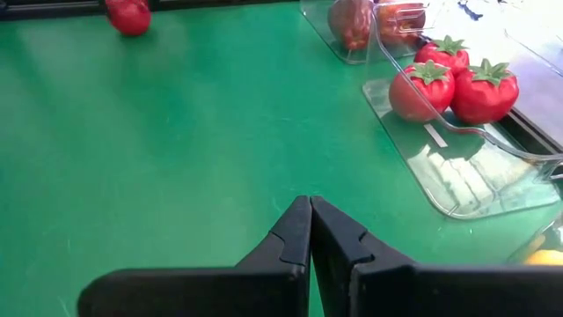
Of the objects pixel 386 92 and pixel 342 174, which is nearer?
pixel 342 174

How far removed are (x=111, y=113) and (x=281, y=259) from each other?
377mm

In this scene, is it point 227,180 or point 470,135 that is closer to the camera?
point 227,180

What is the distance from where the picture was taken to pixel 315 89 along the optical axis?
1.321 feet

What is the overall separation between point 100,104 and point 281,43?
28.9cm

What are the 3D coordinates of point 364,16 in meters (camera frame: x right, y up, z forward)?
(0.117, 0.213, 0.424)

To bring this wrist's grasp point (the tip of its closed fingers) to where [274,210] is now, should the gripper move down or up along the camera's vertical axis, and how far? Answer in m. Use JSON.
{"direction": "down", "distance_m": 0.030}

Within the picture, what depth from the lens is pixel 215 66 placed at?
43.4cm

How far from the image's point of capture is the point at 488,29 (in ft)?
1.820

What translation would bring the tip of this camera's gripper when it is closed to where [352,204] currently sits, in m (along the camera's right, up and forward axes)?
(0.055, -0.026, 0.173)

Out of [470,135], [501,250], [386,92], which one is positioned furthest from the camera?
[386,92]

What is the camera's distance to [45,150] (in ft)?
1.029

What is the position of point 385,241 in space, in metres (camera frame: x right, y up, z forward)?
(0.090, -0.075, 0.258)

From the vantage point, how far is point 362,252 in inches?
2.50

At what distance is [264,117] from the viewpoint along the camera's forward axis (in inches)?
14.19

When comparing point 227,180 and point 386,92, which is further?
point 386,92

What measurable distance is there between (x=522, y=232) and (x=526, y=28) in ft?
1.673

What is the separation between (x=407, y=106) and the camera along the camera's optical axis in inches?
12.86

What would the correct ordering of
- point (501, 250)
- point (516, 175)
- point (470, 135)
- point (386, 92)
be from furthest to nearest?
point (386, 92) > point (470, 135) > point (516, 175) > point (501, 250)

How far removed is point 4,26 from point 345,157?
0.633 m

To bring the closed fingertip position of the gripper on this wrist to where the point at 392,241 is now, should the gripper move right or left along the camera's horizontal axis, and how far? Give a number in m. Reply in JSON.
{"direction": "right", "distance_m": 0.086}

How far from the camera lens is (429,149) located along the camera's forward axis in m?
0.332

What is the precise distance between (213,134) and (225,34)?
0.251 meters

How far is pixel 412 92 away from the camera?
314mm

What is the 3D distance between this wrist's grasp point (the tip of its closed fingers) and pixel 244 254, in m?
0.158

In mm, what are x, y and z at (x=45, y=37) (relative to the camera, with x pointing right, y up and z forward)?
(-409, 206, 480)

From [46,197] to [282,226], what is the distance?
1.002 feet
